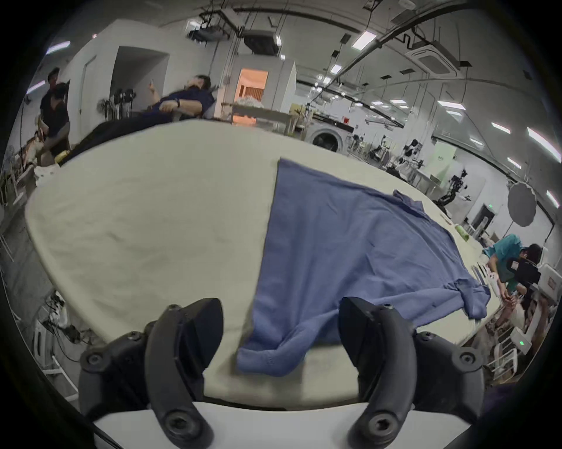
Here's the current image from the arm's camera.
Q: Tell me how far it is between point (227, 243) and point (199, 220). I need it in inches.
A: approx 2.1 in
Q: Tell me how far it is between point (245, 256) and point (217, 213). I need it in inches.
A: approx 3.2 in
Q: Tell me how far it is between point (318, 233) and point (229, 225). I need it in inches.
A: approx 5.2 in
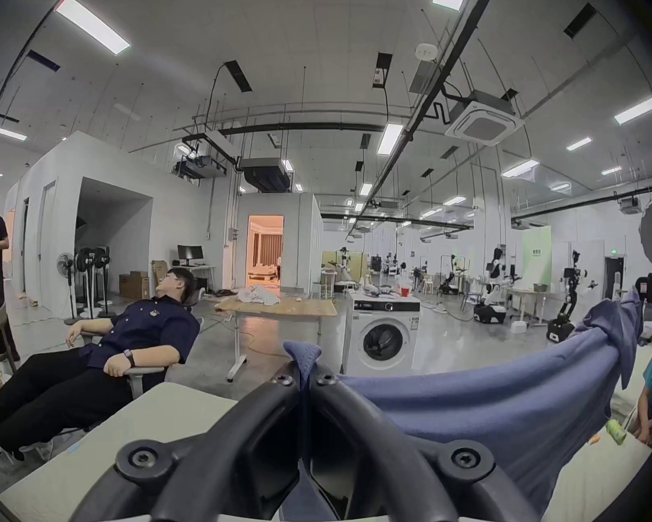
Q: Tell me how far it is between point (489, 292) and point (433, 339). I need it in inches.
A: approx 84.3 in
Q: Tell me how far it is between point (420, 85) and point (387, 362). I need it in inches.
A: approx 227.5 in
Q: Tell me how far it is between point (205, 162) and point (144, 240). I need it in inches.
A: approx 97.2 in
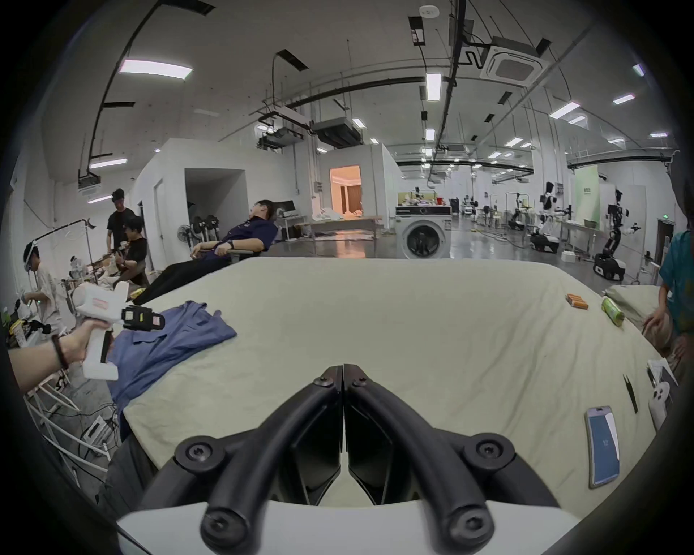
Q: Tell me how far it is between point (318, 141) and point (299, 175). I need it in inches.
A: approx 64.1 in
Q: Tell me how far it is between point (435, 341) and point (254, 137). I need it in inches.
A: approx 300.2 in
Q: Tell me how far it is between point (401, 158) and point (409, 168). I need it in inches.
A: approx 23.6 in
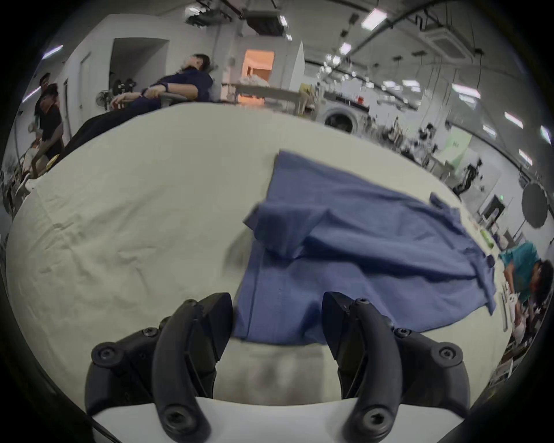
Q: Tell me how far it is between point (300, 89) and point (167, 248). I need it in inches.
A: approx 314.1 in
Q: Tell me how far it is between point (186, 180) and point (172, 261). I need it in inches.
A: approx 4.7 in
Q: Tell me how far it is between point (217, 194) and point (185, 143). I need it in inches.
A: approx 7.8 in
